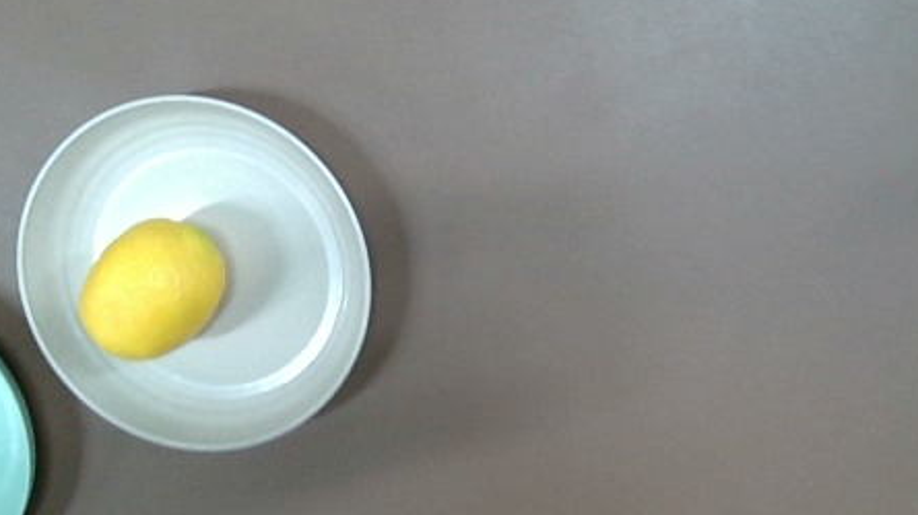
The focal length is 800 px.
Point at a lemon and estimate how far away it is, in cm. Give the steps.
Pixel: (155, 287)
Opposite edges: (97, 345), (207, 235)
Apparent size = sqrt((207 - 97)^2 + (345 - 235)^2) = 156 px
True size ≈ 7.7 cm
Distance = focal length * true size / apparent size = 800 * 7.7 / 156 = 39.5 cm
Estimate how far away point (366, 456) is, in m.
0.477
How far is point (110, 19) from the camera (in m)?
0.435
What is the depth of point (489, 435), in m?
0.470
